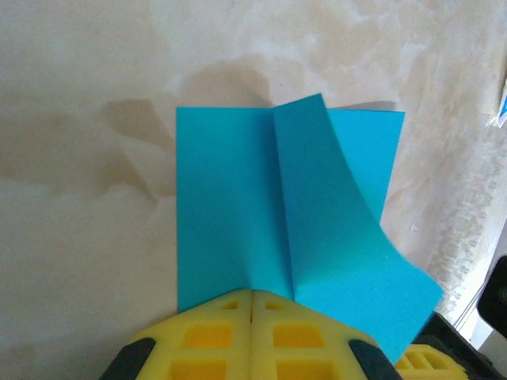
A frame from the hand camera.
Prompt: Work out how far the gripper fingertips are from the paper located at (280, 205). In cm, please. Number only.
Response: 3.2

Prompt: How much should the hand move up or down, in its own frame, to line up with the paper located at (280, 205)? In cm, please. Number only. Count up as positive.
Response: 3.0

